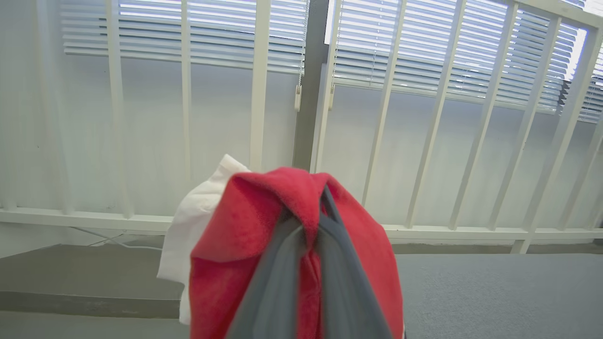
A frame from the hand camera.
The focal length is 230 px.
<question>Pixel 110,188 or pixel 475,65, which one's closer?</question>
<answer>pixel 475,65</answer>
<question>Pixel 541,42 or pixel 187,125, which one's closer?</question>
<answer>pixel 187,125</answer>
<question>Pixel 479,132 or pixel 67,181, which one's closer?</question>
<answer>pixel 67,181</answer>
